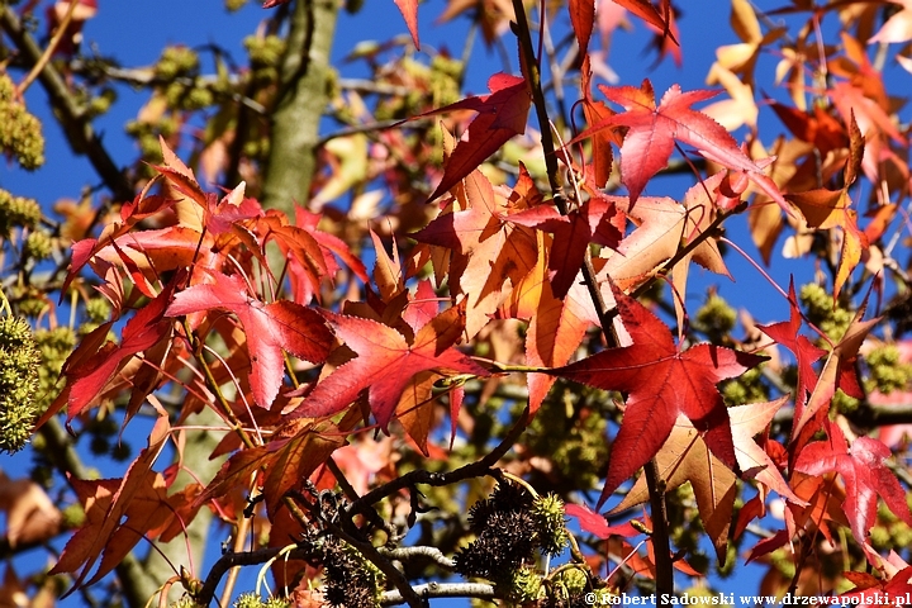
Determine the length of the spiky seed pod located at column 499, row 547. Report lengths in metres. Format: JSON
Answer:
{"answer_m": 0.035}
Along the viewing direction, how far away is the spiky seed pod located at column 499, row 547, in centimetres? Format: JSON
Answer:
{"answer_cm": 58.5}
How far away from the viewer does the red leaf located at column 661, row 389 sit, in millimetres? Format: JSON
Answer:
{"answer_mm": 541}
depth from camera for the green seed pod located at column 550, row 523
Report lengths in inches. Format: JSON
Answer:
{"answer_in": 23.4}
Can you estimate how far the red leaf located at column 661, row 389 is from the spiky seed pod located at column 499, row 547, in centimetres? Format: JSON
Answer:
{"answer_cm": 9.7}
